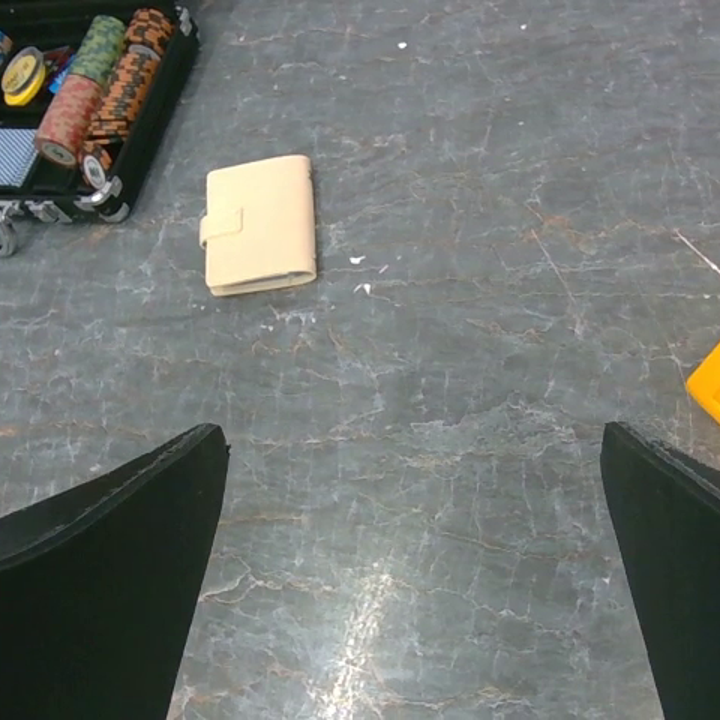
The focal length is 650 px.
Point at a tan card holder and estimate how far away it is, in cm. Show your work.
Pixel: (260, 201)
Opposite edges: (200, 231), (314, 220)
Apparent size = √((314 - 200)² + (231 - 220)²) = 115 px
True size ≈ 8.2 cm
Distance from the camera = focal length · true size / apparent size = 650 · 8.2 / 115 = 46.3 cm
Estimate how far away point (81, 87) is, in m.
0.533
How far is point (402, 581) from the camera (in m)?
0.359
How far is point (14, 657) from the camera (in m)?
0.072
